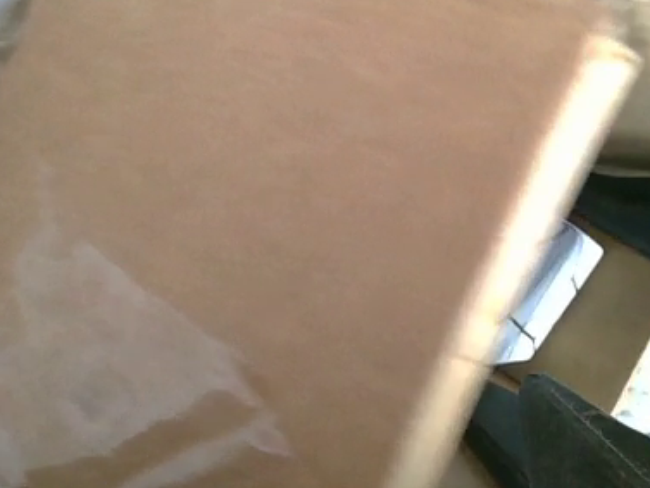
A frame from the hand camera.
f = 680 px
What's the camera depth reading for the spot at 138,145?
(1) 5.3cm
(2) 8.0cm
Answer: (2) 8.0cm
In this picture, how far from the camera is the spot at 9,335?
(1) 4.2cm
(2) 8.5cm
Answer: (2) 8.5cm
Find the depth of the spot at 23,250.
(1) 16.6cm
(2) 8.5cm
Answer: (2) 8.5cm
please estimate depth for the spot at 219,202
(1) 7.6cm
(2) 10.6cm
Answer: (1) 7.6cm
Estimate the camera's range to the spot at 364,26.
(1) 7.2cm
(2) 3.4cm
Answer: (1) 7.2cm
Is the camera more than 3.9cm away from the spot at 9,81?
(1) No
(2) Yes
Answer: (2) Yes
